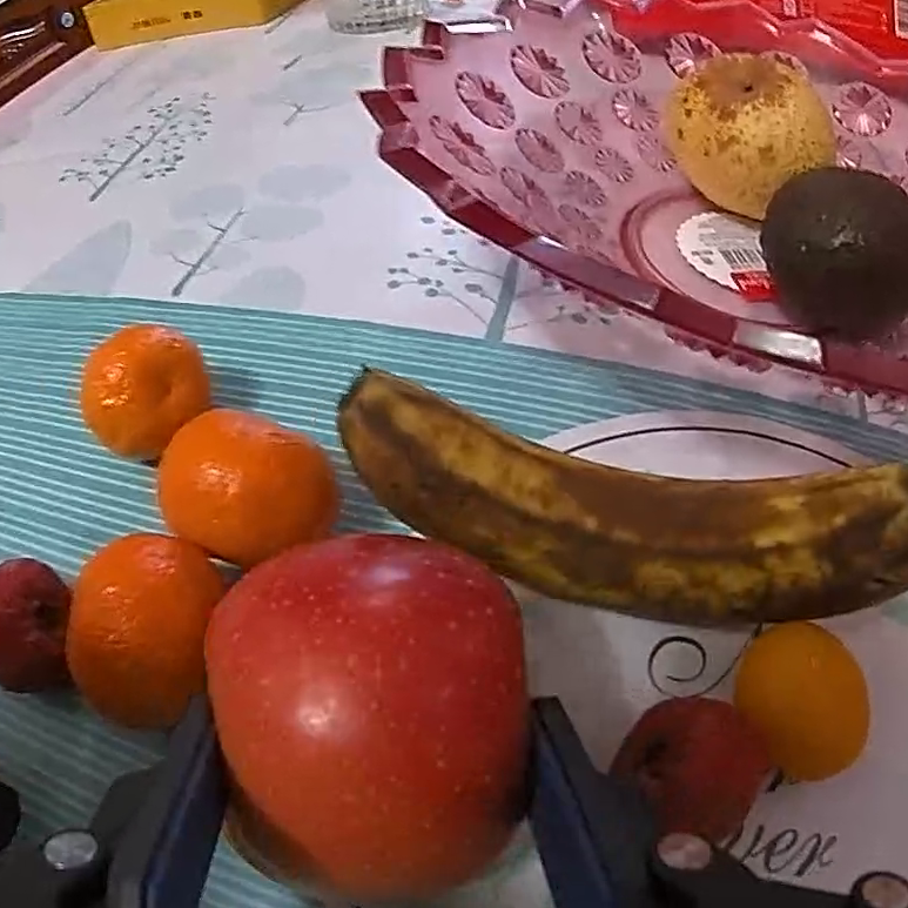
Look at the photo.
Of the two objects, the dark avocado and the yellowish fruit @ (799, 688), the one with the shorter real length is the yellowish fruit.
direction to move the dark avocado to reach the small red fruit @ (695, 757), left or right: left
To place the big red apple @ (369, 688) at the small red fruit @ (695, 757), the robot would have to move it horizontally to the right in the image.
